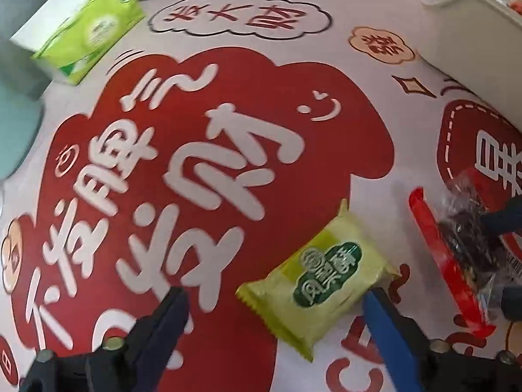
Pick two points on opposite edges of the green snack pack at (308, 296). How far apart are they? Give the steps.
Physical span ≈ 6.2 cm
Edge pixels: (269, 329), (372, 243)
Span in pixels = √((372 - 269)² + (329 - 243)²) = 134 px
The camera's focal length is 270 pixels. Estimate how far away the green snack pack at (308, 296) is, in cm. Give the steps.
Distance from the camera = focal length × physical span / span in pixels = 270 × 6.2 / 134 = 12.5 cm
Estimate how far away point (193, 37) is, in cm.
20.0
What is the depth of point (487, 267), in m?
0.101
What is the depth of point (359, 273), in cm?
11.3
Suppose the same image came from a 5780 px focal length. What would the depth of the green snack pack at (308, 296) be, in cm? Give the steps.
Distance from the camera = focal length × physical span / span in pixels = 5780 × 6.2 / 134 = 267.4 cm
